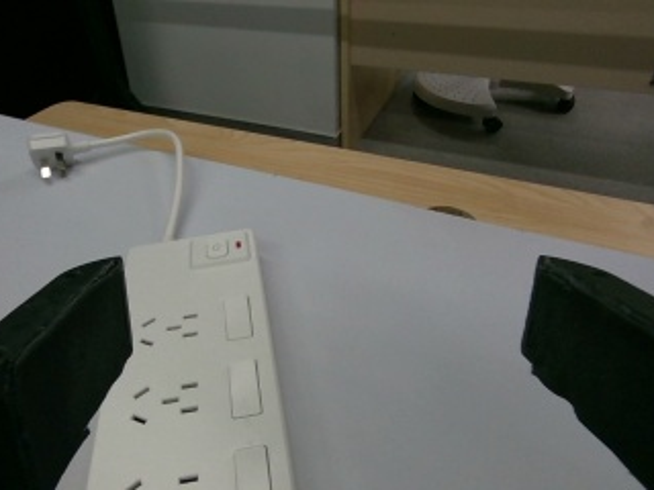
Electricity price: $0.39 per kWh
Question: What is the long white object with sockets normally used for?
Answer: Powering several electrical devices

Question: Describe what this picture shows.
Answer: A white power strip with its cord and plug lies on a pale surface between two dark gripper fingers, with wooden furniture and the base of a wheeled chair in the background.

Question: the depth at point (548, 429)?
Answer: Somewhere near 21.6 centimetres.

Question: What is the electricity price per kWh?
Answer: The electricity price is $0.39 per kWh.

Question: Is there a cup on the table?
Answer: No, there is no cup on the table.

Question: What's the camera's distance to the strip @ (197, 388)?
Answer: It's roughly 20.6 centimetres from the lens.

